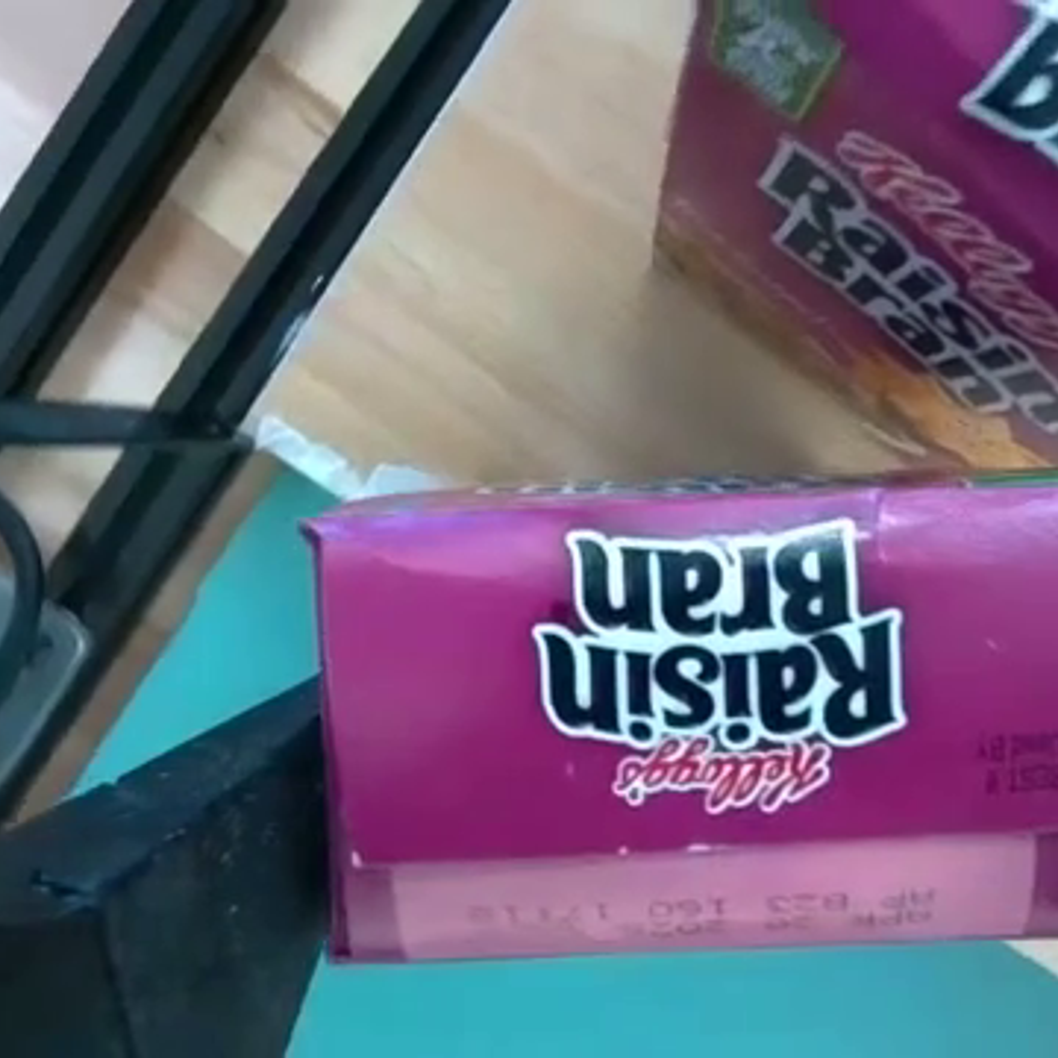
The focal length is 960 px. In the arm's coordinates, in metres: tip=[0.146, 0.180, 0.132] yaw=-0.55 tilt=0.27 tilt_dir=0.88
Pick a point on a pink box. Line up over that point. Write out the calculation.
Pink box: at (718, 715)
Going straight down, the gripper lands at: (701, 704)
Offset right in the image ~ -0.003 m
Offset up in the image ~ 0.007 m
Image right, in the arm's axes = (cos(yaw), sin(yaw)) = (cos(-0.55), sin(-0.55)) = (0.853, -0.523)
Image up, in the arm's axes = (-sin(yaw), cos(yaw)) = (0.523, 0.853)
Move = offset right * image right + offset up * image up = -0.003 * (0.853, -0.523) + 0.007 * (0.523, 0.853) = (0.001, 0.008) m
Goal = tip + move = (0.146, 0.180) + (0.001, 0.008) = (0.147, 0.188) m
Distance to move = sqrt(0.001**2 + 0.008**2) = 0.008 m
Lined up already (within 0.02 m)? 0.008 < 0.02, so yes
